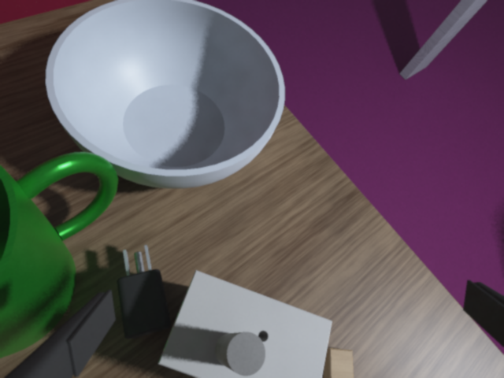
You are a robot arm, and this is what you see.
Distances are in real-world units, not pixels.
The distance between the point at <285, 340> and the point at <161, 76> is 0.231 m.
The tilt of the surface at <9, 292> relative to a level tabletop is 88 deg.
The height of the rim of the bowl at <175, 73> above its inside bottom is 0.057 m.
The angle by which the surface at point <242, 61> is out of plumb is 22 deg.
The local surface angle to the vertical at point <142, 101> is 90 deg.
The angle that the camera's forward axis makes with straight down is 27 deg.
